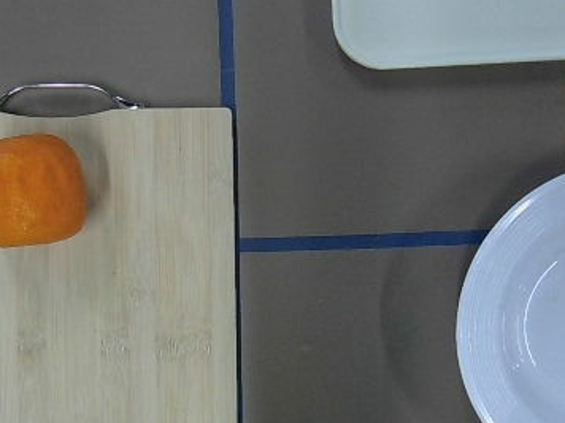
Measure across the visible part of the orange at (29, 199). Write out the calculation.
True span ≈ 6.6 cm
Opposite edges: (24, 136), (33, 245)
Span in pixels = √((33 - 24)² + (245 - 136)²) = 109 px
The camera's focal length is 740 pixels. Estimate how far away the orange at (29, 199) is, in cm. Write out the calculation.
Depth = focal length · true span / span in pixels = 740 · 6.6 / 109 = 44.8 cm
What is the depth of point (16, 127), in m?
0.503
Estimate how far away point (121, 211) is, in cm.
50.5
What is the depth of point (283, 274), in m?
0.516
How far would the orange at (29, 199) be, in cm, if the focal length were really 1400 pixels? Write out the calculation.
Depth = focal length · true span / span in pixels = 1400 · 6.6 / 109 = 84.8 cm
